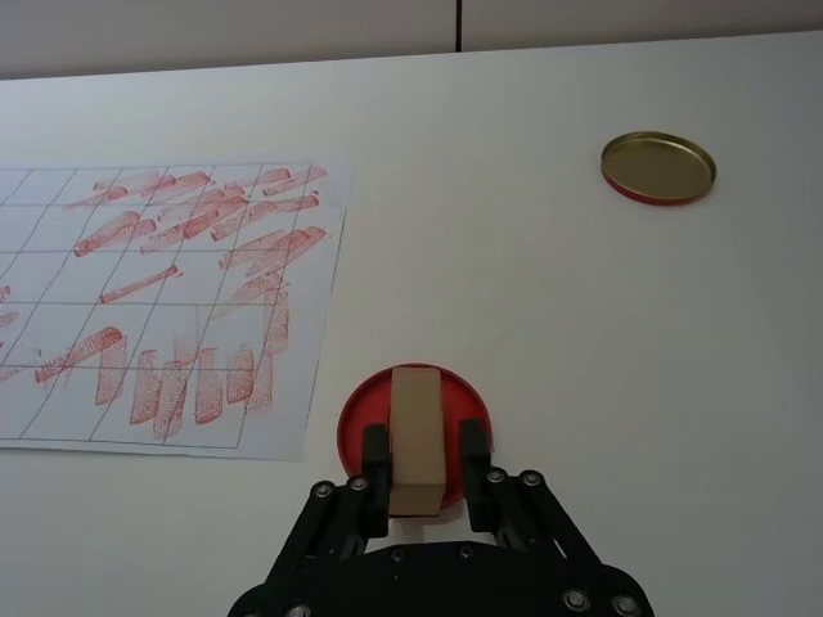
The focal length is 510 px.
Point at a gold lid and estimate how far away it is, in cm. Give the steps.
Location: (657, 166)
Endpoints: (601, 168), (715, 168)
Size in pixels = 715 - 601 = 114 px
Real size: about 6.8 cm
Depth = focal length * real size / size in pixels = 510 * 6.8 / 114 = 30.4 cm
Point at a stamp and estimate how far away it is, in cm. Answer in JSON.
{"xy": [417, 436], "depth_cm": 16.4}
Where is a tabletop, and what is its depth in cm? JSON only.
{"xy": [578, 321], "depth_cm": 25.1}
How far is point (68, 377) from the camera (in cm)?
24.4
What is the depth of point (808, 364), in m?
0.231
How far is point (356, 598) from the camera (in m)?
0.104
